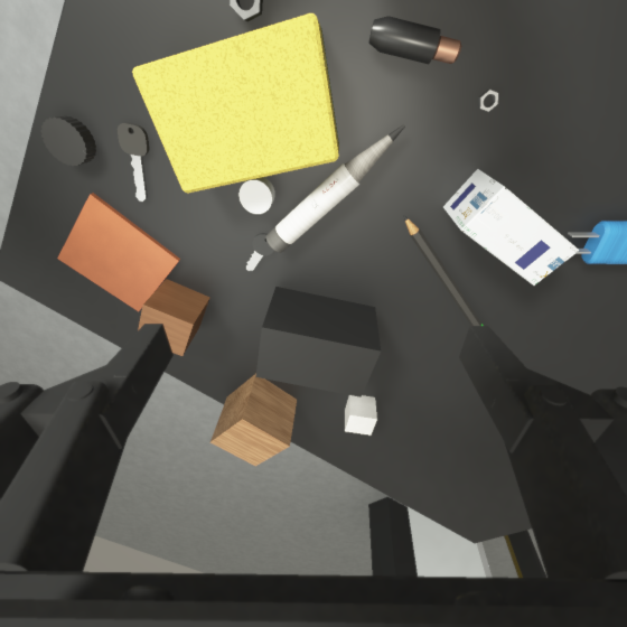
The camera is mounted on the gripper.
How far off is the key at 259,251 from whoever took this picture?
0.266m.
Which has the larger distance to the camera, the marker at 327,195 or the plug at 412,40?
The marker.
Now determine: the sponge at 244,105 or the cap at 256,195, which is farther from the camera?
The cap.
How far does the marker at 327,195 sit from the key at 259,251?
0.077m.
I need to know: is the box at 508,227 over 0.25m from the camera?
Nope.
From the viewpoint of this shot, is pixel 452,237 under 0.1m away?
Nope.
